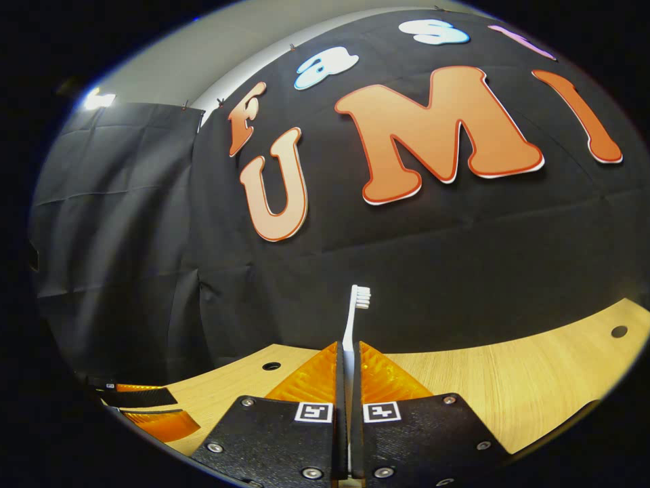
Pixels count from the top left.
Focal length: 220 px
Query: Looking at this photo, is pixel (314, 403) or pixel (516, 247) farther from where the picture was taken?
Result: pixel (516, 247)
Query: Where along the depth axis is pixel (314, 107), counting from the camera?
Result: 18.4 in
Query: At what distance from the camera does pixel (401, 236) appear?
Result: 15.3 in
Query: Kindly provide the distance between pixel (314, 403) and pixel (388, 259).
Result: 14.5 in
